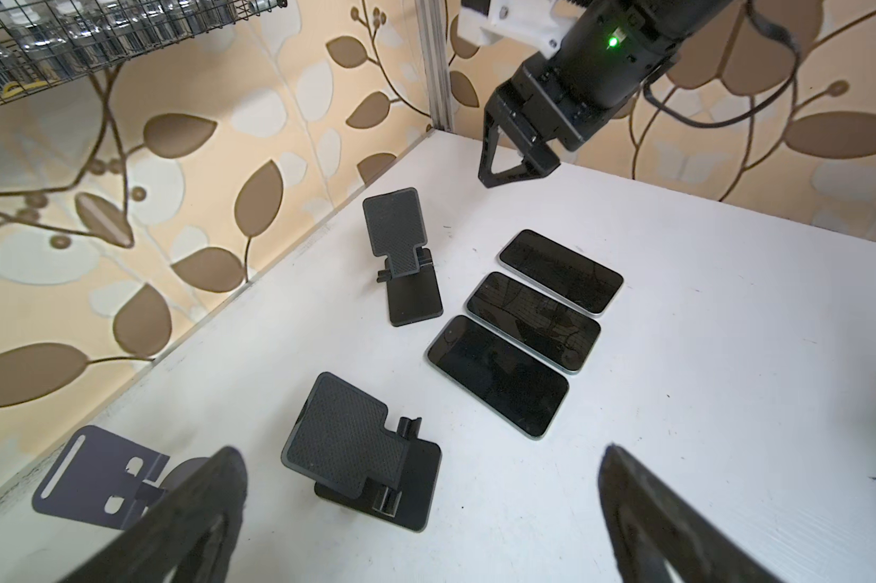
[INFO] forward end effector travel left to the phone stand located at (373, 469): 0.123 meters
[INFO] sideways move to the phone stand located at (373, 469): left 0.038 meters
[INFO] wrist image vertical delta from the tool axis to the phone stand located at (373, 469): down 0.175 meters
